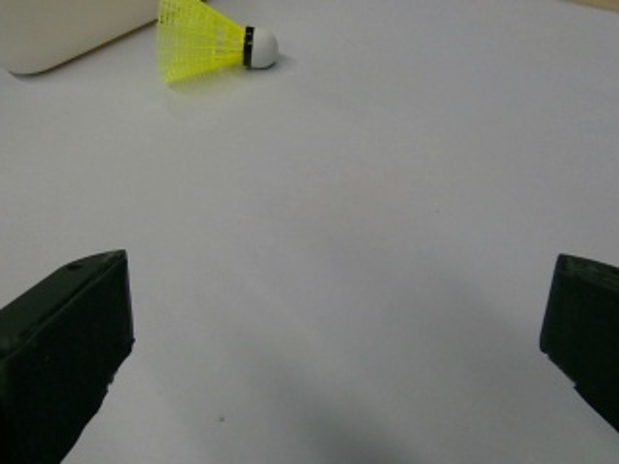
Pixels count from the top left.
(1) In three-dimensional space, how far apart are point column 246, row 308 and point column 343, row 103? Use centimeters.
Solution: 15.4
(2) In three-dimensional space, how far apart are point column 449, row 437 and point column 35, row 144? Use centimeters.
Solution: 29.7
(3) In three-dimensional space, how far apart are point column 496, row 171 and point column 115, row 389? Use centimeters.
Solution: 20.2
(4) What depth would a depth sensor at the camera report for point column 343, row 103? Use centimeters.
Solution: 27.0
